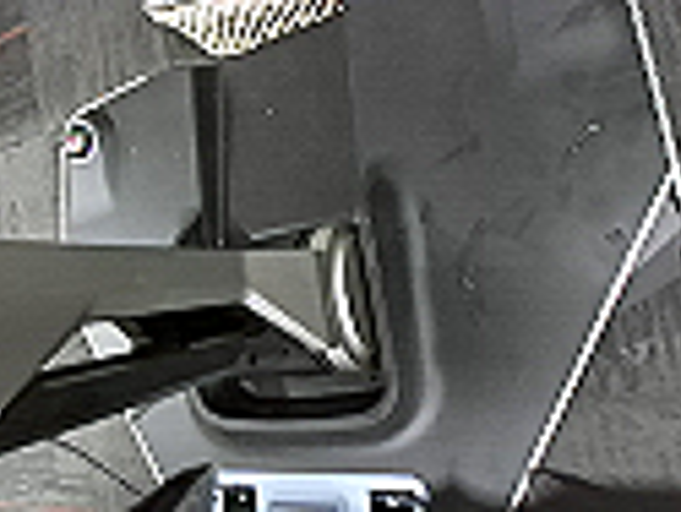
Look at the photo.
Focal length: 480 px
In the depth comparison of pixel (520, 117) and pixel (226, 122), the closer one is pixel (520, 117).
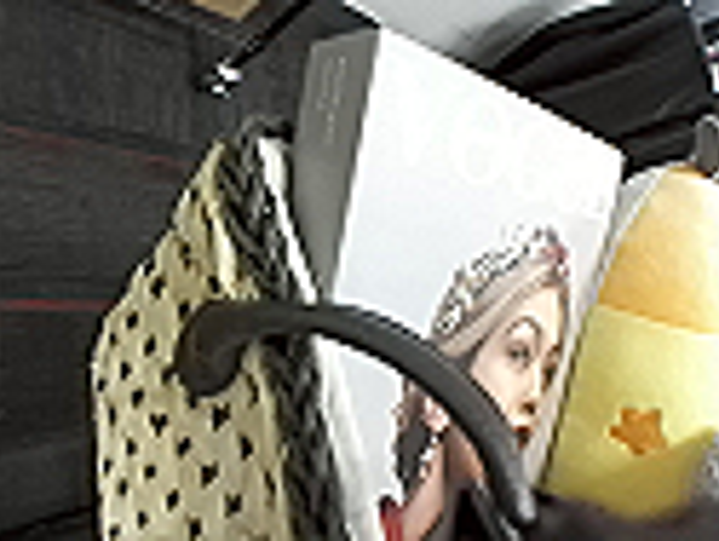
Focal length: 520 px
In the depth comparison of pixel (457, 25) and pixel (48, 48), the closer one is pixel (48, 48).
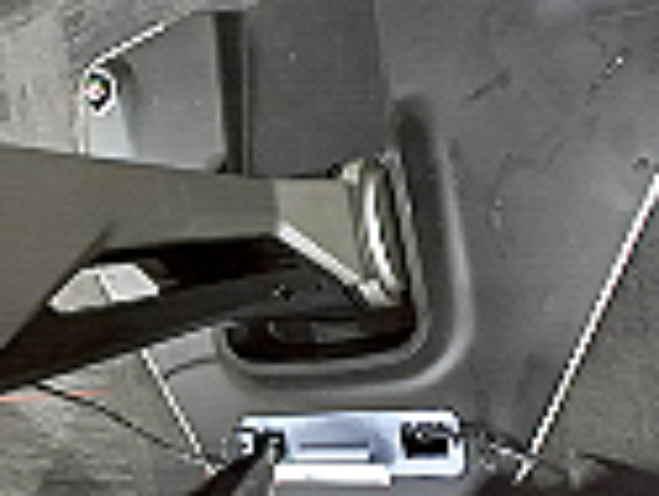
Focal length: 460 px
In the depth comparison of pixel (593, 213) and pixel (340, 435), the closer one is pixel (593, 213).
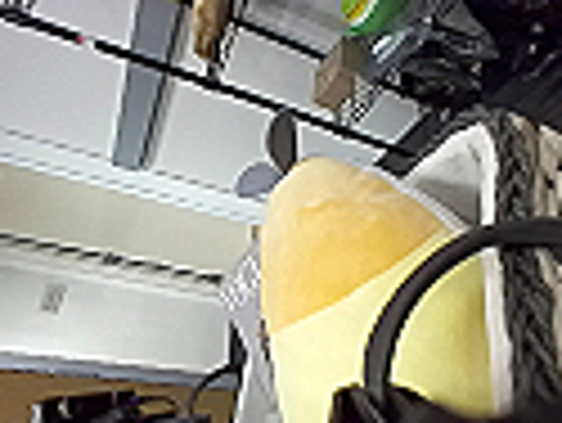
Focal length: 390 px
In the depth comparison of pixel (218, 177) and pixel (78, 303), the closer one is pixel (218, 177).
